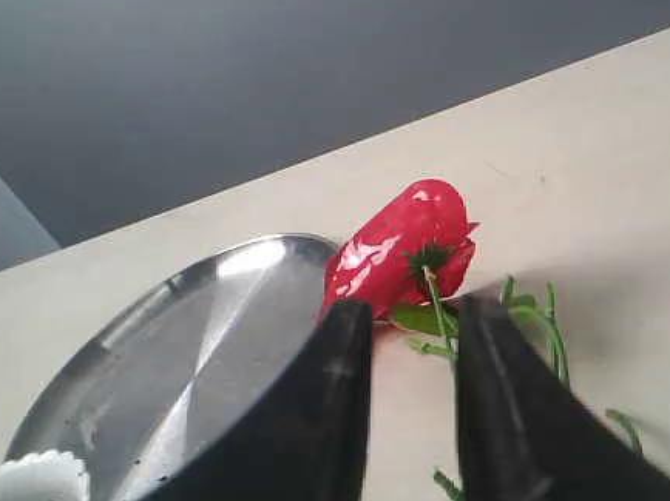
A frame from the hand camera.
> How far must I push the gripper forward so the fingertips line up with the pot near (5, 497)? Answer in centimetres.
18.7 cm
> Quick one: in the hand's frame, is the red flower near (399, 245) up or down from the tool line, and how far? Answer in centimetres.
10.9 cm down
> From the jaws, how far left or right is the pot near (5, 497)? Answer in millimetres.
196 mm to the left
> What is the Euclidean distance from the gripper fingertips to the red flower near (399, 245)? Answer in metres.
0.268 m
